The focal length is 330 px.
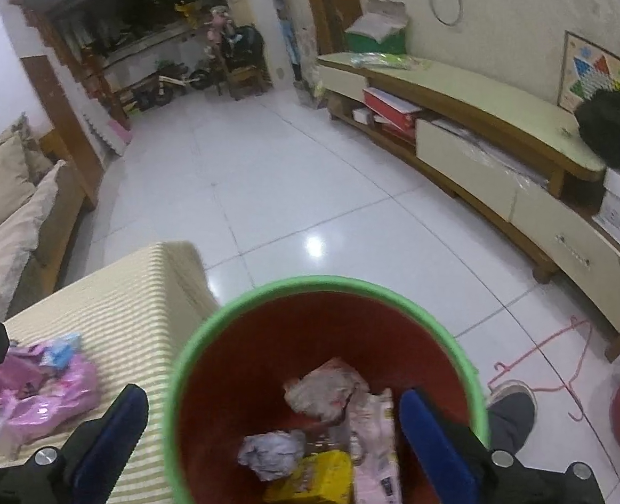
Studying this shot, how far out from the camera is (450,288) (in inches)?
33.06

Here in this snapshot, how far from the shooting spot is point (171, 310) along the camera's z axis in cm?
36.4

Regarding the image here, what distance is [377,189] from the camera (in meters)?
1.236

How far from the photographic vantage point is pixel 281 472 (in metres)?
0.304

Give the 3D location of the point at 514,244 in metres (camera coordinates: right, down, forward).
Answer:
(0.664, -0.048, 0.919)

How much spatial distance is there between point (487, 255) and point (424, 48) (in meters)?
1.095

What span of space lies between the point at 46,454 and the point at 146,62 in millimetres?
4776

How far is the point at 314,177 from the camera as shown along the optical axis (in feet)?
4.511

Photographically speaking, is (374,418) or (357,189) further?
(357,189)

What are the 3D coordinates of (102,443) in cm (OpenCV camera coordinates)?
(-5.5, 5.0, 6.3)

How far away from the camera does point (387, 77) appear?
1.137 metres

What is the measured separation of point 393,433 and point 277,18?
10.086ft

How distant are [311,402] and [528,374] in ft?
1.955

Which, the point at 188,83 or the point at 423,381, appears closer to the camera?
the point at 423,381

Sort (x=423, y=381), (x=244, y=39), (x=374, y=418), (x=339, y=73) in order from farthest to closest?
(x=244, y=39)
(x=339, y=73)
(x=374, y=418)
(x=423, y=381)

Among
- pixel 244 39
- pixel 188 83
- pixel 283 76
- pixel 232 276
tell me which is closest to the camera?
pixel 232 276

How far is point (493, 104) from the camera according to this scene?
0.810 m

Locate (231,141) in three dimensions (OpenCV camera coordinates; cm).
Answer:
(-46.3, -69.3, 191.2)

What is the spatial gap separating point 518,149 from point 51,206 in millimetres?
1703

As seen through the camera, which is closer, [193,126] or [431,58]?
[431,58]

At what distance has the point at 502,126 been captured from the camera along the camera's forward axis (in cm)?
73.5

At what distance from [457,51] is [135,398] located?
1.597 m

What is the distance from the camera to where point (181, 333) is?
1.171 ft
